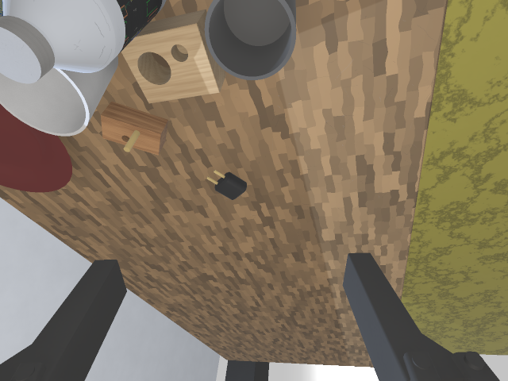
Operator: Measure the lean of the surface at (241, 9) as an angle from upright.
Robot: 90 degrees.
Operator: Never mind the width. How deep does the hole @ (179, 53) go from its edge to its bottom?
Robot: 1.7 cm.
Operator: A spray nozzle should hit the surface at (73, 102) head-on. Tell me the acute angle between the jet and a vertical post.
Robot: 82 degrees.
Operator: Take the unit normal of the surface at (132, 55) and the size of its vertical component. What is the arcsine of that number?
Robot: 90 degrees.
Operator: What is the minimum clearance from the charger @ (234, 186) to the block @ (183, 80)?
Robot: 12.9 cm.
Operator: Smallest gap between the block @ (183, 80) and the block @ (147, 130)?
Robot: 4.3 cm.
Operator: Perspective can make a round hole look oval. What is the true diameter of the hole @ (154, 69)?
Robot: 3.3 cm.
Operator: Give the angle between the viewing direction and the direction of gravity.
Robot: 49 degrees.
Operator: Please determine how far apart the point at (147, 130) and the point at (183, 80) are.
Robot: 9.2 cm.
